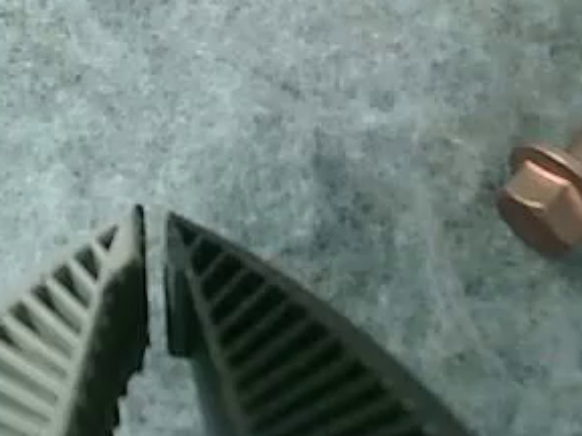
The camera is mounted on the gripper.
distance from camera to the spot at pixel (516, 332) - 15.2 cm
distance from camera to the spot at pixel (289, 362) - 10.2 cm
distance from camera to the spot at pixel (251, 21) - 15.6 cm
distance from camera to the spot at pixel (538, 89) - 15.6 cm
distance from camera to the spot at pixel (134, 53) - 15.6 cm
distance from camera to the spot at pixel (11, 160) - 15.4 cm
